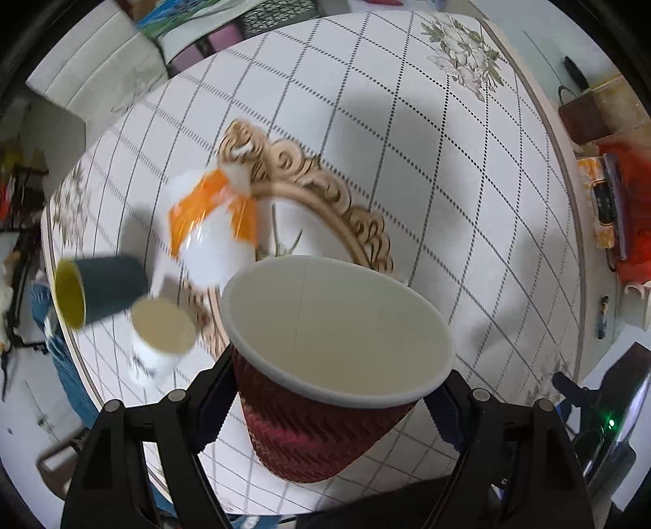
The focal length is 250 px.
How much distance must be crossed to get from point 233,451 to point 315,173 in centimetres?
32.7

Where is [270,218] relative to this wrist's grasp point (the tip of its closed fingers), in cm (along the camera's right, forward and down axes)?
(-4.8, 7.4, -8.3)

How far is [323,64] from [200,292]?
257 millimetres

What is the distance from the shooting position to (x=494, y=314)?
8.35 inches

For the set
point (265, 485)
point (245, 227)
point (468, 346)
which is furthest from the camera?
point (265, 485)

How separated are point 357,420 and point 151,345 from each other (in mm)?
186

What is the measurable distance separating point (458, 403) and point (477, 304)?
0.17 meters

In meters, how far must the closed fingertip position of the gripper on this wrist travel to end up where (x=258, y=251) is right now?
0.11

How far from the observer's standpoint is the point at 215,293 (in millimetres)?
214

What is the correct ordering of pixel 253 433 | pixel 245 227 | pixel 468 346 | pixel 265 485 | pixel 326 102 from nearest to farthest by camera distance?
1. pixel 253 433
2. pixel 245 227
3. pixel 326 102
4. pixel 468 346
5. pixel 265 485

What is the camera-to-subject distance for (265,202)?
20.3 cm

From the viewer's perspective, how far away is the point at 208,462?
0.25m

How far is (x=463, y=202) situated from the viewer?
200mm

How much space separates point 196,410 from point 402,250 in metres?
0.19

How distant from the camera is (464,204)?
20.0 centimetres

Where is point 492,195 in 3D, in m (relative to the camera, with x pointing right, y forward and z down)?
(0.163, 0.198, -0.079)

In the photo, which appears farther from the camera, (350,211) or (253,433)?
(350,211)

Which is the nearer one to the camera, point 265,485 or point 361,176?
point 361,176

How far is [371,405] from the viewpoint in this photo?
0.06 metres

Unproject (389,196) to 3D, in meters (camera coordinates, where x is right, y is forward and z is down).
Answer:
(0.053, 0.201, -0.067)

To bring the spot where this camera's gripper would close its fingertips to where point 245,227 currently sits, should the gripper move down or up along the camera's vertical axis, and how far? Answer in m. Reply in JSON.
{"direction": "up", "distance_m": 0.069}

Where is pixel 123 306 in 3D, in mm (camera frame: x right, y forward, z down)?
(-206, 189, 31)

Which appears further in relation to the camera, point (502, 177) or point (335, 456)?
point (502, 177)

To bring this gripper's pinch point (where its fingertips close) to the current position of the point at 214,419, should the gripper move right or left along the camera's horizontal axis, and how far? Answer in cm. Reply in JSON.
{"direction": "left", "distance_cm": 4.1}

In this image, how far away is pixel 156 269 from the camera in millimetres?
212

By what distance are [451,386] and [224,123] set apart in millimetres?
265

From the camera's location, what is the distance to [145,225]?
206 mm
